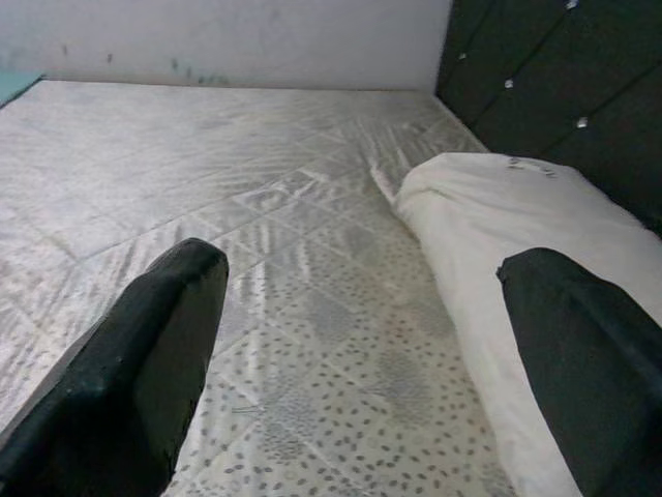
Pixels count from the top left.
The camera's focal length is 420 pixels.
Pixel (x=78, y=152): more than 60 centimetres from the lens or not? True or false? True.
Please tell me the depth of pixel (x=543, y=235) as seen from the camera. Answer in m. Roughly 0.534 metres from the viewpoint.
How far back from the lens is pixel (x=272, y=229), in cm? I'd estimate 77.7 centimetres.
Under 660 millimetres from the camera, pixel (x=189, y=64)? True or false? False.
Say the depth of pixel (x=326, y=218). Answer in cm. Depth: 81.7 centimetres.
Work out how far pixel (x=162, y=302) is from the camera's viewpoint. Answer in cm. Close to 6.9 centimetres.
